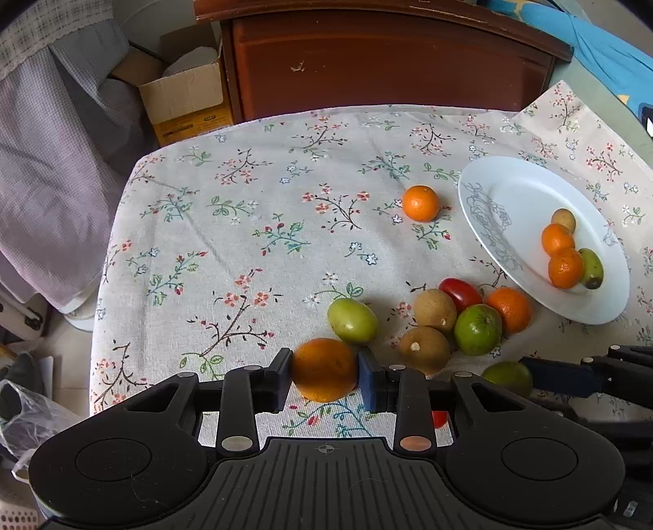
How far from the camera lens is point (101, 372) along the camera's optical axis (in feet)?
0.510

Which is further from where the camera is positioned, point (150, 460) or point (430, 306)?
point (430, 306)

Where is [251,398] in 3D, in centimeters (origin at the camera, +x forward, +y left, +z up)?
(8.2, 2.2, -3.4)

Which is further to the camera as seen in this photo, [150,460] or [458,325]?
[458,325]

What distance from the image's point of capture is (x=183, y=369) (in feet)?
0.538

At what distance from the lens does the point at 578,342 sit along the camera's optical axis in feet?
0.558

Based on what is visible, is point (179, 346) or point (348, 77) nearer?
point (179, 346)

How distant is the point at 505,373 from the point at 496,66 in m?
0.379

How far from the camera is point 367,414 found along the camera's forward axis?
0.502ft

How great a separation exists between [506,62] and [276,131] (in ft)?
1.054

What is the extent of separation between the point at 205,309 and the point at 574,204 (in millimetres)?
374

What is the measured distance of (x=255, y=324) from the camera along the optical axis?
7.22 inches

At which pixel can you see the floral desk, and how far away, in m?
[245, 228], 0.227 m

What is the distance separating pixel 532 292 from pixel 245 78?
0.328 metres

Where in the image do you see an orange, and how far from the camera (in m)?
[325, 369], 0.136 m

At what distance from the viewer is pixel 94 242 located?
1.257 ft

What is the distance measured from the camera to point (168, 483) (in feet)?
0.142

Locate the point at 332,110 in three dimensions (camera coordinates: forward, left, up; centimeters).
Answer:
(31.2, -0.6, 19.7)

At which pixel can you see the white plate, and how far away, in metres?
(527, 195), 0.254 metres

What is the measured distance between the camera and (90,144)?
0.937 ft
